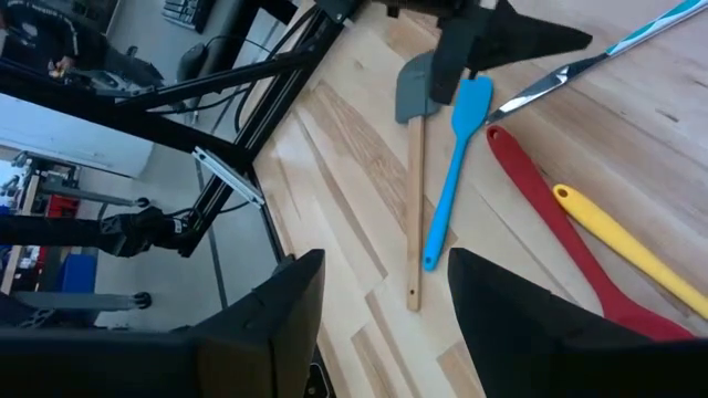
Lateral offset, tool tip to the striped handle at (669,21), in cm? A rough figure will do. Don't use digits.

right by twenty-two centimetres

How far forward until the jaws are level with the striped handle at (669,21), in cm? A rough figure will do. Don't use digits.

twenty centimetres

